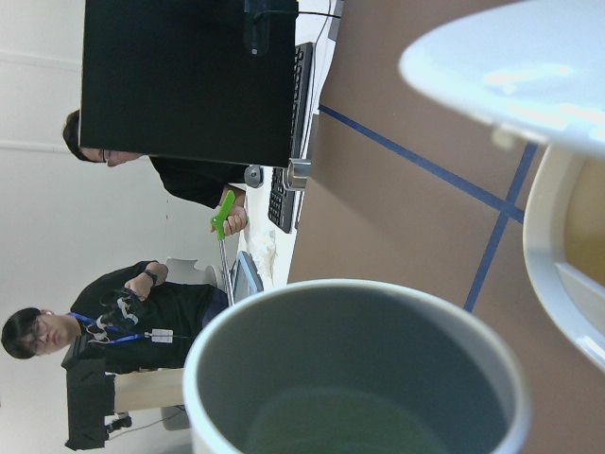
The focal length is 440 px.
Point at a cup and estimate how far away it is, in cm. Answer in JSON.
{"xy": [352, 366], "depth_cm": 15.5}
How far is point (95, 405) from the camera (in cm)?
152.0
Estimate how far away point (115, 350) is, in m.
1.83
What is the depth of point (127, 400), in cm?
156.1
